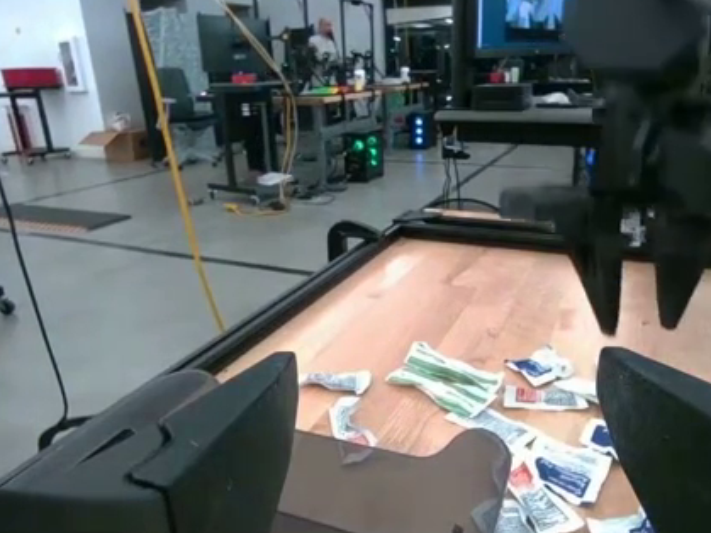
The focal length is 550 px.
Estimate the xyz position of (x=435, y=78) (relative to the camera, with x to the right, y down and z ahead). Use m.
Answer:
(0.719, -1.668, 4.861)

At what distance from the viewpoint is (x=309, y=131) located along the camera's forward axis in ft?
14.986

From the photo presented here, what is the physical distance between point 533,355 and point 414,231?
369 mm

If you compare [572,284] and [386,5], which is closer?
[572,284]

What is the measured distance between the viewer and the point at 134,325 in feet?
8.168

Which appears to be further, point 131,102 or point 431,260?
point 131,102

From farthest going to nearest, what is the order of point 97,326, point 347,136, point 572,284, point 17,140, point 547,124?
point 17,140 > point 347,136 > point 97,326 > point 547,124 > point 572,284

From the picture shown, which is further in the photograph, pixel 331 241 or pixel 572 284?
pixel 331 241

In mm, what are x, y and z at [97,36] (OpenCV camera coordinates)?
(-2290, -2053, 5062)

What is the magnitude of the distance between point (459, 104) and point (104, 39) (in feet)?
16.292

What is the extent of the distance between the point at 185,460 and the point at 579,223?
0.278 m

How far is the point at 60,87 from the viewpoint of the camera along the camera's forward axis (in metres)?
5.217

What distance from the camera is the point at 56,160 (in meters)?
5.584

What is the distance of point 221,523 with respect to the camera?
2.89 inches

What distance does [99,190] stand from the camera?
4.805m

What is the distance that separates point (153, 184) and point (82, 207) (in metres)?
0.781

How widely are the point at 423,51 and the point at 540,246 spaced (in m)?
4.504

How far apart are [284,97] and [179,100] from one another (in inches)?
33.71

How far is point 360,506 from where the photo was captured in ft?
1.024

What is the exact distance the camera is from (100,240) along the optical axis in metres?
3.661

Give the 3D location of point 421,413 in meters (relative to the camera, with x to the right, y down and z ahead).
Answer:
(0.049, 0.107, 0.397)

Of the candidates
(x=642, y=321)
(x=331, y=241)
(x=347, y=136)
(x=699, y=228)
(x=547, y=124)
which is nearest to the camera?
(x=699, y=228)

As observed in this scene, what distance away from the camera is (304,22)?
4640mm
